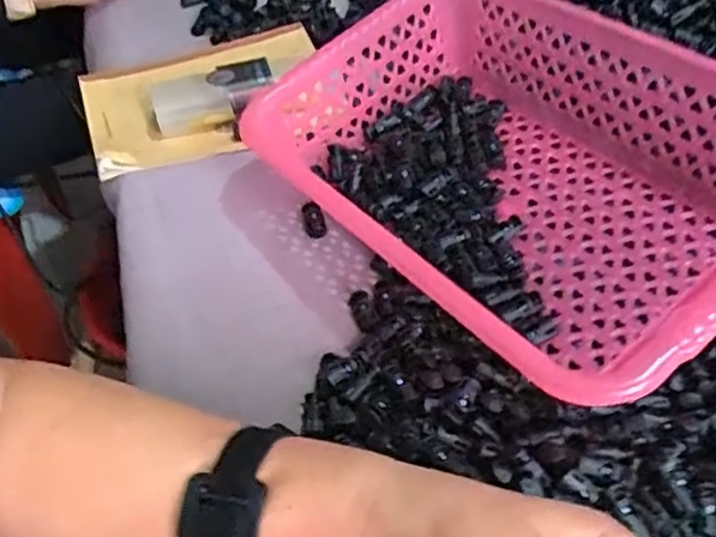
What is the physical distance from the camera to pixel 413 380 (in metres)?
0.396

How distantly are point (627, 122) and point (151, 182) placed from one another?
34.2 centimetres

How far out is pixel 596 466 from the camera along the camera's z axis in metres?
0.366

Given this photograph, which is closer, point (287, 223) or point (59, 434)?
point (59, 434)

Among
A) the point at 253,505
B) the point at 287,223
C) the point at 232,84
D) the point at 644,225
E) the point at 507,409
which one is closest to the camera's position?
the point at 253,505

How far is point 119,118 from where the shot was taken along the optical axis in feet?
1.976

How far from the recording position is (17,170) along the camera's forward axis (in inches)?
31.65

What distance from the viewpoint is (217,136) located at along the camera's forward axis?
1.899 ft

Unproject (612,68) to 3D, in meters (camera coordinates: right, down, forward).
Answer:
(0.162, -0.128, 0.459)

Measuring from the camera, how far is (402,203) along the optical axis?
0.482 m

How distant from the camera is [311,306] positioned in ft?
1.485

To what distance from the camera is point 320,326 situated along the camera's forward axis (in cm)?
44.0

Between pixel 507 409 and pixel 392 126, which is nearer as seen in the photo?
pixel 507 409

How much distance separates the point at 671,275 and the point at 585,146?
11.3 cm

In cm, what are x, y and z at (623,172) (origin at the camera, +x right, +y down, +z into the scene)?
(17.4, -6.4, 47.2)

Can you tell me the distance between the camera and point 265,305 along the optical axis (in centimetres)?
45.1

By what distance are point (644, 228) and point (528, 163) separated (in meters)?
0.090

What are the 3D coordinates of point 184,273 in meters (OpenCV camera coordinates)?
(-0.118, 0.004, 0.471)

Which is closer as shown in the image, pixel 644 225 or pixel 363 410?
pixel 363 410

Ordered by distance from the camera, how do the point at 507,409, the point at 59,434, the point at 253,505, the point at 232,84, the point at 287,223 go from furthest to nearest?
the point at 232,84, the point at 287,223, the point at 507,409, the point at 59,434, the point at 253,505

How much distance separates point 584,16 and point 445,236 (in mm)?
166

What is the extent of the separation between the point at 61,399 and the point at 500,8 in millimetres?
388

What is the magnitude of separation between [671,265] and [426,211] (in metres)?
0.152
